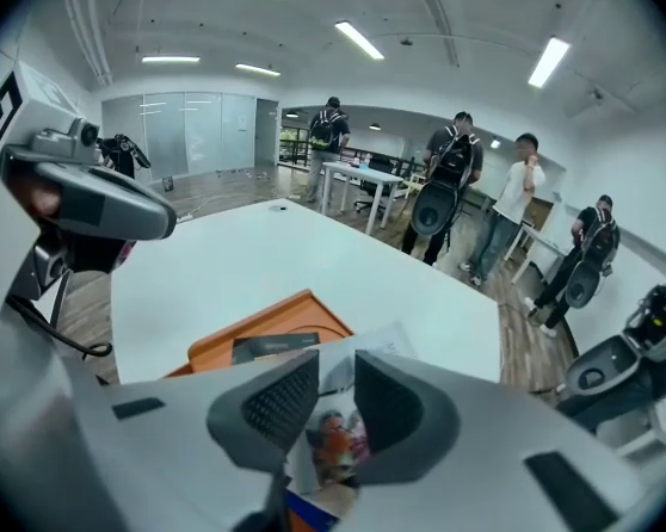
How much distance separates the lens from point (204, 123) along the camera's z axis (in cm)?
326.2

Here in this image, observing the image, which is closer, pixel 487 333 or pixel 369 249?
pixel 487 333

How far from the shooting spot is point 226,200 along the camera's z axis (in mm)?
2619

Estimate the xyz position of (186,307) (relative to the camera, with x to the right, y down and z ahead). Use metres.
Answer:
(-0.224, 0.064, 0.231)

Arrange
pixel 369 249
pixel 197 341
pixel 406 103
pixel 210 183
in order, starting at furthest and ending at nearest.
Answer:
pixel 210 183 > pixel 406 103 > pixel 369 249 > pixel 197 341

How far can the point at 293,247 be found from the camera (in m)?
0.405

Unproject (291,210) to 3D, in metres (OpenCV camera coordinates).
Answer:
(-0.142, -0.190, 0.594)

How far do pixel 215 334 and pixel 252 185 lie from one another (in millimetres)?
4071

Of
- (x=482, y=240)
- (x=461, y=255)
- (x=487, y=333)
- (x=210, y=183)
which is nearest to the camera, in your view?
(x=487, y=333)

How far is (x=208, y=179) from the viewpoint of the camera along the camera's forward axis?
3.609 metres

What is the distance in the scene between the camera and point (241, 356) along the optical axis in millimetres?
133

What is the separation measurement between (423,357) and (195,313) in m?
0.339

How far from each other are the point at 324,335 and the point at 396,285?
231mm

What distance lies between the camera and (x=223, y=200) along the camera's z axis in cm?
262.5

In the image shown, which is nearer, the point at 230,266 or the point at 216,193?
the point at 230,266

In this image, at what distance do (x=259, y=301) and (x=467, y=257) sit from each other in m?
2.867

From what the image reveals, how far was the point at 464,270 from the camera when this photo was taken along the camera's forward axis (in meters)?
1.962

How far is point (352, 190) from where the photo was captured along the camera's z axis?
376.8cm

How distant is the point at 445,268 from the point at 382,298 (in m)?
2.031

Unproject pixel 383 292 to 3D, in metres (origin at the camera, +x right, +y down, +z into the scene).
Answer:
(0.095, 0.051, 0.328)

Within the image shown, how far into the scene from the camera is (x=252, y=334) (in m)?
0.152

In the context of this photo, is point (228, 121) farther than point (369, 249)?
Yes

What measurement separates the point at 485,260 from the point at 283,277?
2244 mm
